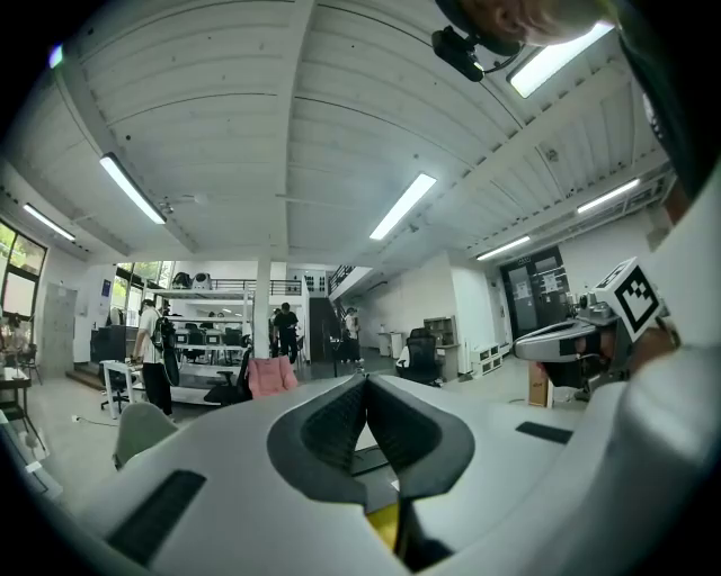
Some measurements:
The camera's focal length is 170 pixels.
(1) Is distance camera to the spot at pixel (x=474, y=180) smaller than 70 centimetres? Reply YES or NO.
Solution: NO.
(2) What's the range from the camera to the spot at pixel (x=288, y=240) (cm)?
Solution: 294 centimetres.
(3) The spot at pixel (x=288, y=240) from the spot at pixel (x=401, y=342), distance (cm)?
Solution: 374 centimetres.
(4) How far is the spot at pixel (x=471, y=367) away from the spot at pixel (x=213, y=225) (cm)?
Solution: 548 centimetres.
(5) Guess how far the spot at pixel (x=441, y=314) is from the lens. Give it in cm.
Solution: 365 centimetres.
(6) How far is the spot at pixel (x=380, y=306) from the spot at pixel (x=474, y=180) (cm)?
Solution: 450 centimetres.
